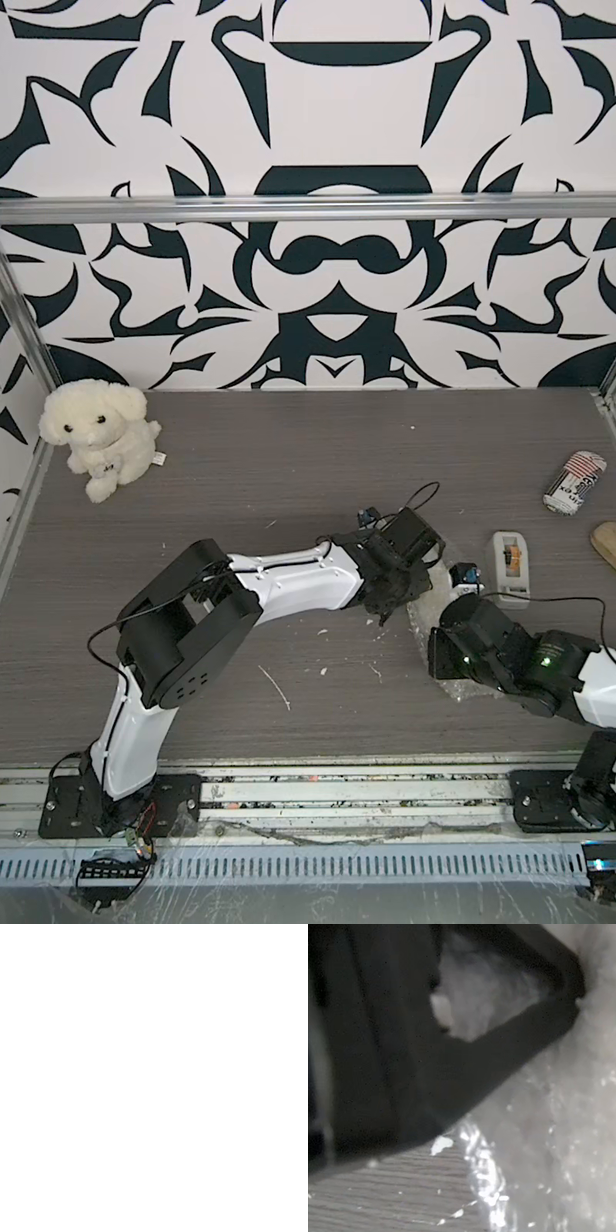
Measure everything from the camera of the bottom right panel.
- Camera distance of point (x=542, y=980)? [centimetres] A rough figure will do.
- Depth: 10 centimetres.
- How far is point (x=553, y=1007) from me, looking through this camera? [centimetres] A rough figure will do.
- It's roughly 10 centimetres from the lens.
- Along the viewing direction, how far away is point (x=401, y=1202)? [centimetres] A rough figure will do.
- Point (x=401, y=1202) sits about 18 centimetres away.
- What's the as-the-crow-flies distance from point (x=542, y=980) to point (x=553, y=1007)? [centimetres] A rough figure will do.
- Roughly 1 centimetre.
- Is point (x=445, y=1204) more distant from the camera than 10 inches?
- No.
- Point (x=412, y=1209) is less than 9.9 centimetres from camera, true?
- No.
